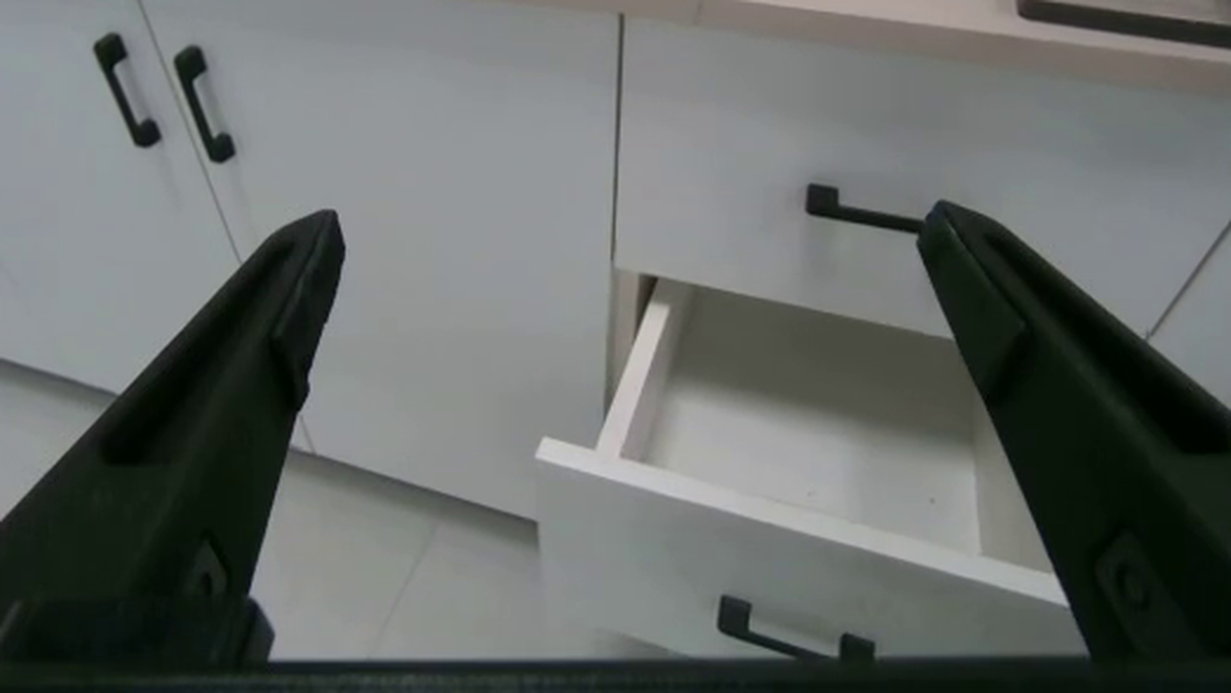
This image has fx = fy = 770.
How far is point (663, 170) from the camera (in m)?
0.554
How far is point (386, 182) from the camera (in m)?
0.637
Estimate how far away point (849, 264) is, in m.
0.559
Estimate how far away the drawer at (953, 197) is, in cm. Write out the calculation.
True size ≈ 37.7 cm
Endpoints: (620, 156), (1219, 231)
Apparent size = √((1219 - 620)² + (231 - 156)²) = 604 px
Depth = focal length × true size / apparent size = 770 × 37.7 / 604 = 48.1 cm
